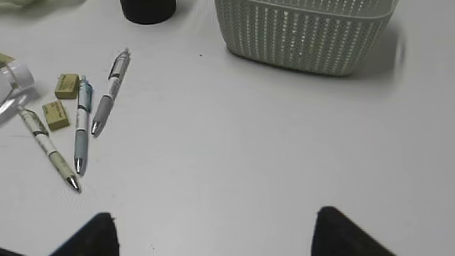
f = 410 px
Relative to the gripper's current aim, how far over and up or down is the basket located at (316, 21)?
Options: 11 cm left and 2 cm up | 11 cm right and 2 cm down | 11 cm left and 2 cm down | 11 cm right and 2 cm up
11 cm right and 2 cm up
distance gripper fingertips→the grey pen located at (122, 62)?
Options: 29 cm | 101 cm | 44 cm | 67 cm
44 cm
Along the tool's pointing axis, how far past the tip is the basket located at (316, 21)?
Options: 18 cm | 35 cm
35 cm
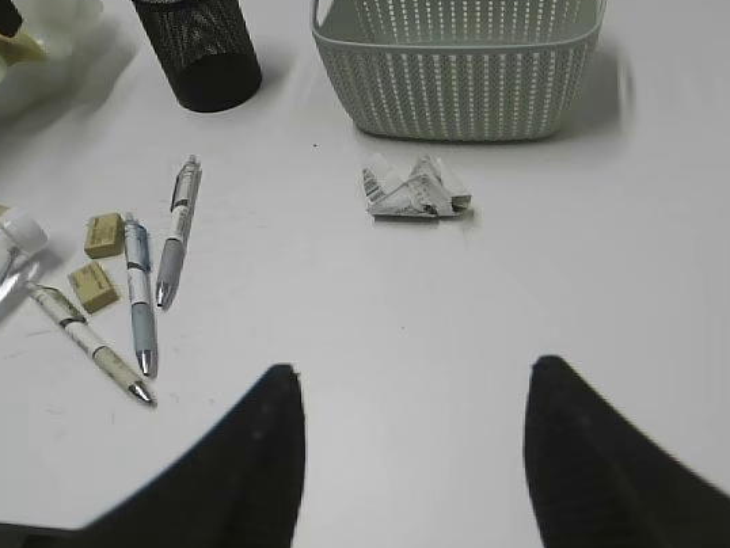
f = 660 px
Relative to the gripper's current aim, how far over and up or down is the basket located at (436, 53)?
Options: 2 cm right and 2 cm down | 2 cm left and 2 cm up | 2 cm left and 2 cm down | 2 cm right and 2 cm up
2 cm right and 2 cm up
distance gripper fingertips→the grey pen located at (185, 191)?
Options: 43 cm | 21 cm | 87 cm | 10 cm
43 cm
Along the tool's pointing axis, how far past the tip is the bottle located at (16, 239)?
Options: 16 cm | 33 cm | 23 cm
33 cm
